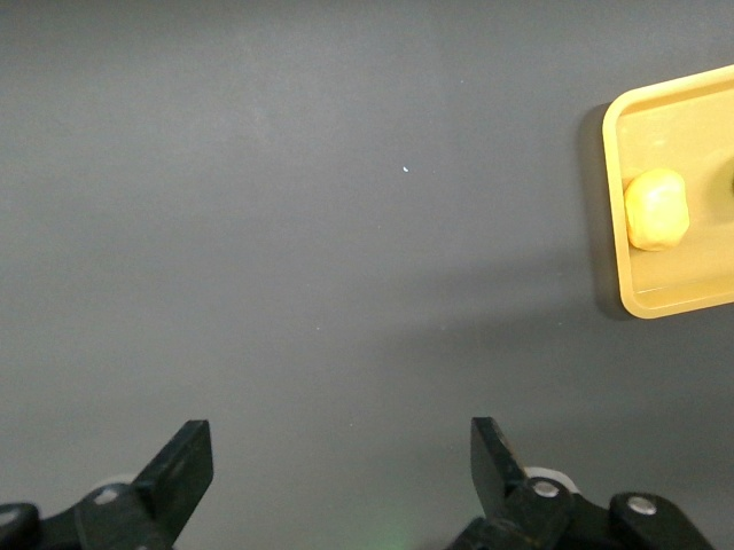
the potato at (655, 209) length - 9 centimeters
d(the tray at (676, 301), the potato at (655, 209)) - 13 centimeters
